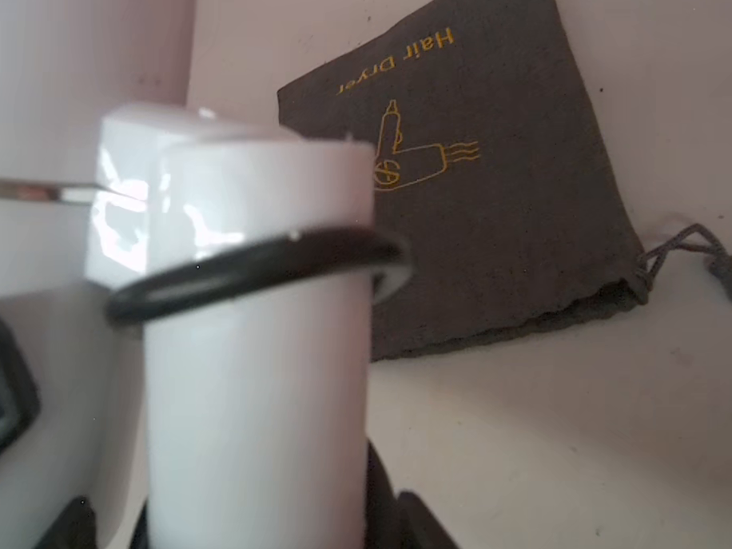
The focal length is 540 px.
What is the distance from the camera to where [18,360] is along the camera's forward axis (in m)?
0.07

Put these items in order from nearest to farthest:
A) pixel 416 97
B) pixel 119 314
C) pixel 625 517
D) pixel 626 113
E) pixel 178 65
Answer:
1. pixel 119 314
2. pixel 178 65
3. pixel 625 517
4. pixel 626 113
5. pixel 416 97

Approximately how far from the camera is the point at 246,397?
0.07 metres

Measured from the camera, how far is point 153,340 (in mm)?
67

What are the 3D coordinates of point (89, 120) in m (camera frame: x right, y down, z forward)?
(-0.040, -0.021, 0.069)

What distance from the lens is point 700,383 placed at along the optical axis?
0.27 metres

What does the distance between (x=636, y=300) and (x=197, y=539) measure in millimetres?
269

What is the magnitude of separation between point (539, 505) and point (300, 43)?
0.39 m

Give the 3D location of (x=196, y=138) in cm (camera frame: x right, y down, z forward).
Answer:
(-2.1, -1.6, 6.4)

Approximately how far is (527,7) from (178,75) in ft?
1.15

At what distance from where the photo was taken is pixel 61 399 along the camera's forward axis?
7.7cm

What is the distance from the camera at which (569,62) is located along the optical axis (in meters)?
0.36

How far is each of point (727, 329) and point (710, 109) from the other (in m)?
0.11

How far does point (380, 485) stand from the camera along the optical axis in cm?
8.9

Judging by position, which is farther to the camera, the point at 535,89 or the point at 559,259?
the point at 535,89

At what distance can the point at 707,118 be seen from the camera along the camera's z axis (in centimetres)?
31.7

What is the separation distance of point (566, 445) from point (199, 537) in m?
0.24

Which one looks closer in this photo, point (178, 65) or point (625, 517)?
point (178, 65)

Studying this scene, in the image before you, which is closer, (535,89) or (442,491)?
(442,491)

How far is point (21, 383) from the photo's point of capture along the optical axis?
0.07m

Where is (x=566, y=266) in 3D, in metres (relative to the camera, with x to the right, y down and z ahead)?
(0.100, -0.006, 0.313)

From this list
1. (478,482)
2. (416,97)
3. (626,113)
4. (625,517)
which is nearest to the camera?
(625,517)

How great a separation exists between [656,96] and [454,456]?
0.21 meters
